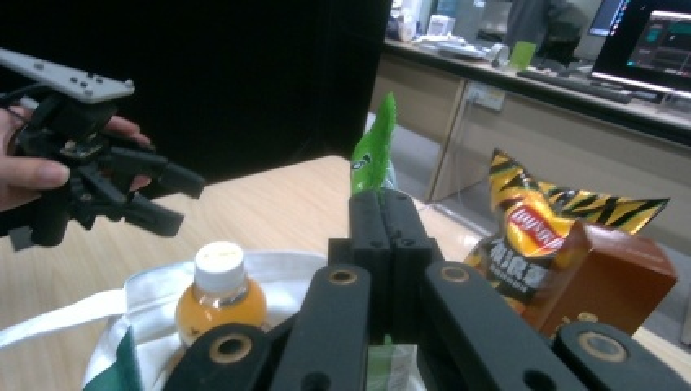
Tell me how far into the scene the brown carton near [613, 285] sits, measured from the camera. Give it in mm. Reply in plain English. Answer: Relative to the camera, the brown carton near [613, 285] sits at a depth of 246 millimetres.
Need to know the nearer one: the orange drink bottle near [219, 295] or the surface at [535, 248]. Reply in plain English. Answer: Between the surface at [535, 248] and the orange drink bottle near [219, 295], the nearer to the camera turns out to be the orange drink bottle near [219, 295].
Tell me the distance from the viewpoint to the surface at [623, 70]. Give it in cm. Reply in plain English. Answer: Seen from the camera, the surface at [623, 70] lies at a depth of 152.4 centimetres.
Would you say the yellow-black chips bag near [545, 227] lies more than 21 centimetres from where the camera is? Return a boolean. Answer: true
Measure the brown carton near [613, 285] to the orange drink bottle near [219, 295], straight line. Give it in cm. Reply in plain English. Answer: distance from the brown carton near [613, 285] to the orange drink bottle near [219, 295] is roughly 26.7 centimetres
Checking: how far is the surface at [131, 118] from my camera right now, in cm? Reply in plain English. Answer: The surface at [131, 118] has a depth from the camera of 113.8 centimetres.
